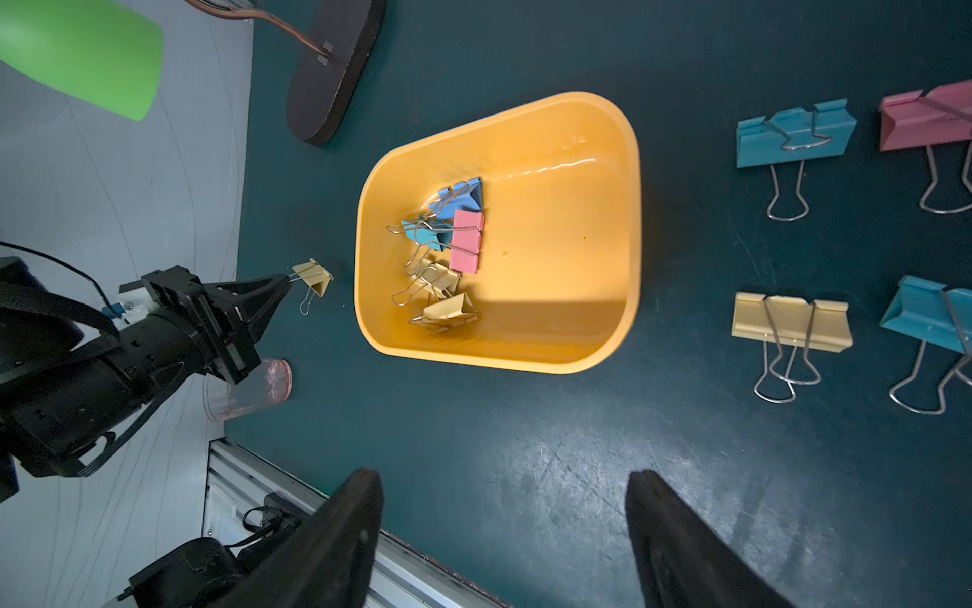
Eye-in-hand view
Query: Would moving the blue clip near <798, 136> leftward in the camera view bring it horizontally closer to the pink binder clip near <463, 258>?
[1] yes
[2] no
Result: [1] yes
Query: Which of the blue clip near <798, 136> or the pink binder clip near <463, 258> could the wrist camera touch with a longer straight move?
[1] the pink binder clip
[2] the blue clip
Result: [1] the pink binder clip
Query: If you pan a magnifier downward starting at the photo's top edge, which of the blue clip near <798, 136> or the pink binder clip near <463, 258> does it pass over first?
[1] the pink binder clip
[2] the blue clip
Result: [2] the blue clip
Query: If the pink binder clip near <463, 258> and the blue clip near <798, 136> were accidentally swapped, on which side of the blue clip near <798, 136> would the pink binder clip near <463, 258> then be, right or left?
[1] left
[2] right
Result: [2] right
